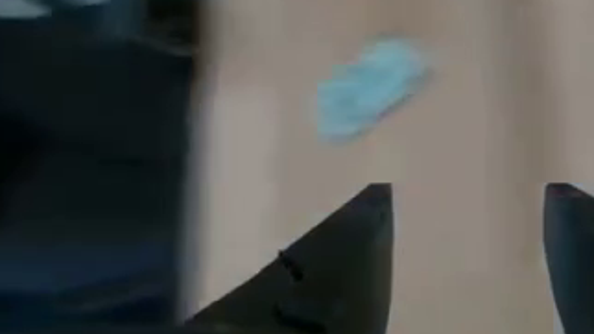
How far from the camera would you say the point at column 506, row 144 is?
A: 119 millimeters
B: 237 millimeters
B

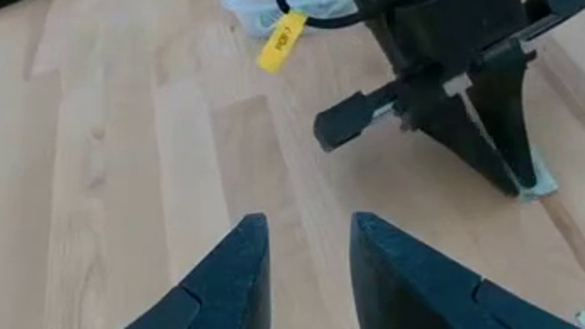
How far from the camera would you say the point at column 139, row 309 is?
A: 356 millimeters
B: 220 millimeters
A

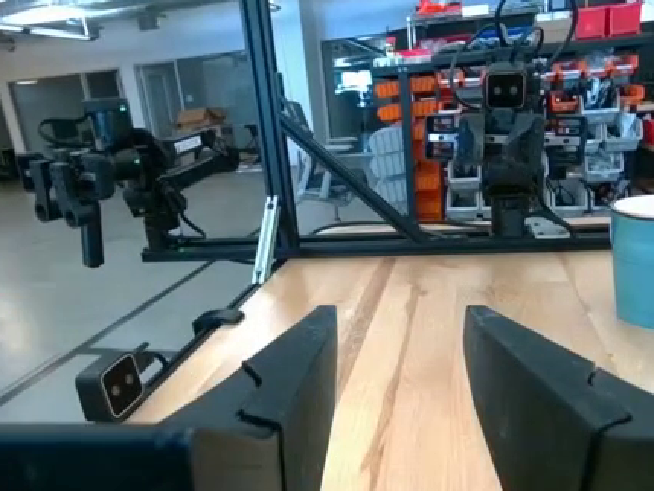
How far from the camera would you say the point at column 54, row 369 is?
A: 3860 millimeters
B: 2394 millimeters
B

